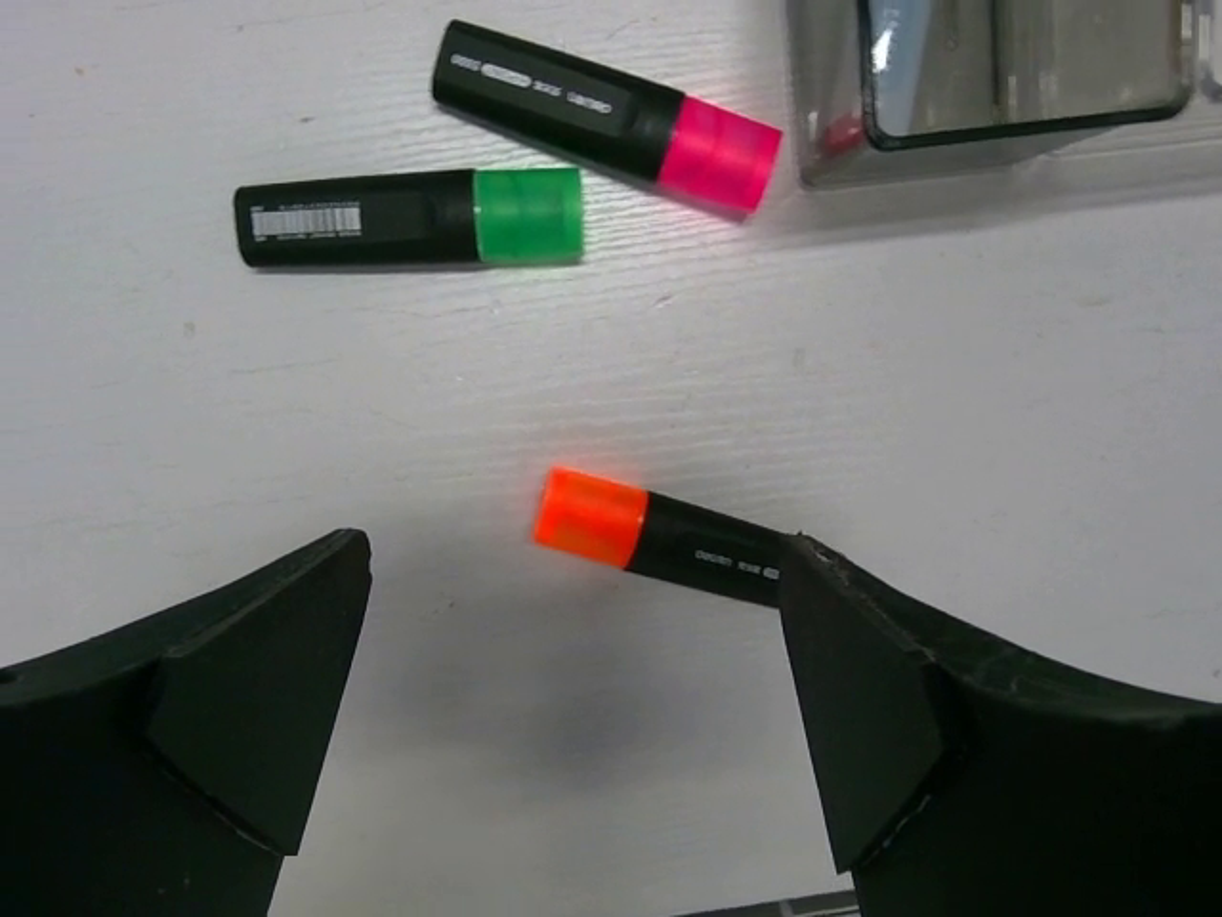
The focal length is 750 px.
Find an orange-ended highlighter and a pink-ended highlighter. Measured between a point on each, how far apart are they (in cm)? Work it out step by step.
Orange-ended highlighter: pixel (634, 530), depth ≈ 23.9 cm
Pink-ended highlighter: pixel (613, 119), depth ≈ 21.9 cm
Offset in the image plane ≈ 12.2 cm
Depth offset = 23.9 - 21.9 = 2.0 cm
Total distance = √(offset in the image plane² + depth offset²) = √(12.2² + 2.0²) = 12.4 cm
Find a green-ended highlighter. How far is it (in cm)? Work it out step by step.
Position in the image: (464, 214)
Edges: (237, 223), (581, 215)
Apparent span = √((581 - 237)² + (223 - 215)²) = 344 px
Physical span ≈ 10.3 cm
Depth = focal length · physical span / apparent span = 750 · 10.3 / 344 = 22.5 cm
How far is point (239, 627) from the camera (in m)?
0.098
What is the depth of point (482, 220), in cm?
22.1
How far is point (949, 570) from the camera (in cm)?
26.4
